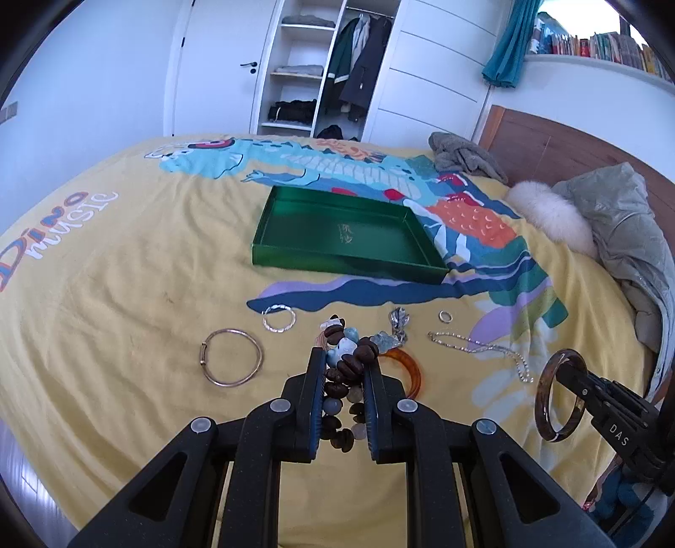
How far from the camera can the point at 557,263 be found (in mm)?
397

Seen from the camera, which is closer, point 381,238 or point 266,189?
point 381,238

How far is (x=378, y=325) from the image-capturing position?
0.32m

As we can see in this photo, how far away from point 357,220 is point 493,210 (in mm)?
404

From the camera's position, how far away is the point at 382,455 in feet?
0.20

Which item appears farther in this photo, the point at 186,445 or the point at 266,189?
the point at 266,189

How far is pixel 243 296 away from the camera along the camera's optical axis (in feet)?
1.02

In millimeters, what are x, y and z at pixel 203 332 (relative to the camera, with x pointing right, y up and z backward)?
(-158, -51, -260)

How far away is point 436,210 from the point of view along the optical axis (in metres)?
0.64

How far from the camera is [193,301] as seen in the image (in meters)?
0.28

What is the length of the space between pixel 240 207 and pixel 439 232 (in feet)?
1.35

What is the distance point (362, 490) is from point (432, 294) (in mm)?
296

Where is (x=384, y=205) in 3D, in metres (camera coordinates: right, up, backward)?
(0.089, 0.177, -0.541)

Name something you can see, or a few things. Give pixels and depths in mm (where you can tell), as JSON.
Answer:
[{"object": "wooden headboard", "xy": [549, 156], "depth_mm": 742}, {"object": "open wardrobe", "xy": [321, 72], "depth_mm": 1272}, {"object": "shallow green rectangular box", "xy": [346, 236], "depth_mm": 455}, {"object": "twisted silver hoop", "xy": [279, 321]}, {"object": "thin metal bangle", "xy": [231, 356]}, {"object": "small ring", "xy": [445, 315]}]

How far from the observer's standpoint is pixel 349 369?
10.0 cm

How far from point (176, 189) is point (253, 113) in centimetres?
184.9

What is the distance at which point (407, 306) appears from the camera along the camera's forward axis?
0.36 m

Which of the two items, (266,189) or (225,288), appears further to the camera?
(266,189)
